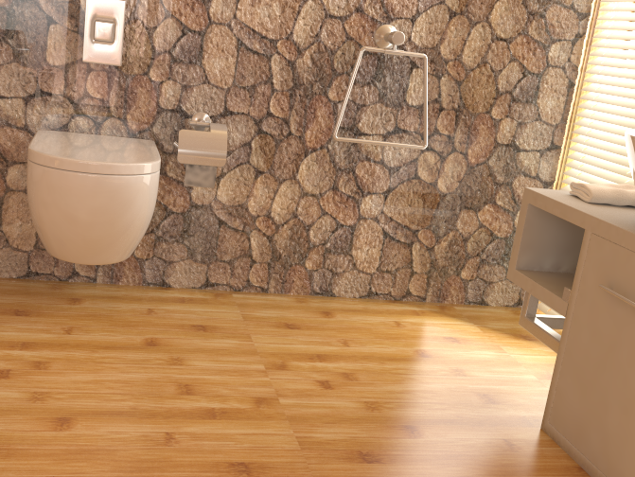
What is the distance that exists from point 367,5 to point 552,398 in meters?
1.39

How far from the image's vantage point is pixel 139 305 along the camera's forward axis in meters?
2.67

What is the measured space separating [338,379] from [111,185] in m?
0.81

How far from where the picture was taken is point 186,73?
2.69 m

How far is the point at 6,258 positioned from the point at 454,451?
5.19 feet

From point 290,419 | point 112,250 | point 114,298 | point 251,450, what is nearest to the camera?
point 251,450

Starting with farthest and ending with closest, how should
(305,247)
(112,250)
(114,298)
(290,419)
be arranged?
(305,247) → (114,298) → (112,250) → (290,419)

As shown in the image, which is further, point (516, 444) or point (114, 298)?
point (114, 298)

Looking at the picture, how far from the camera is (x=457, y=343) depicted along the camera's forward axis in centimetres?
275

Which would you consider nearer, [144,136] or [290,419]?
[290,419]

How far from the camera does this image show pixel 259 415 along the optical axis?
79.9 inches

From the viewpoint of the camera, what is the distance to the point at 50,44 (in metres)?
2.57

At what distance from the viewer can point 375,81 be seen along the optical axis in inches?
112

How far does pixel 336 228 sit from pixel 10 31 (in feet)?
4.06

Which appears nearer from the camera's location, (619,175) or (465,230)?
(619,175)

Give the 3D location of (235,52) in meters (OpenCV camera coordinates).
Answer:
(-0.27, -0.60, 2.71)

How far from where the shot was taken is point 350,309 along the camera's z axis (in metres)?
2.94

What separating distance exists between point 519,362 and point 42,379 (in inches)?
56.8

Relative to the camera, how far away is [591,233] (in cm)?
204

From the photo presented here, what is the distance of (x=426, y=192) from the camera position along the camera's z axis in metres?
2.99

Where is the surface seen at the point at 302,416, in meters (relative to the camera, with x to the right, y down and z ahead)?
(-0.04, 0.44, 2.06)

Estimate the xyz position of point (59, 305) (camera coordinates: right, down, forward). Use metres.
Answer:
(-0.80, 0.21, 2.57)

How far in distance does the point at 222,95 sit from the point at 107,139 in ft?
1.33
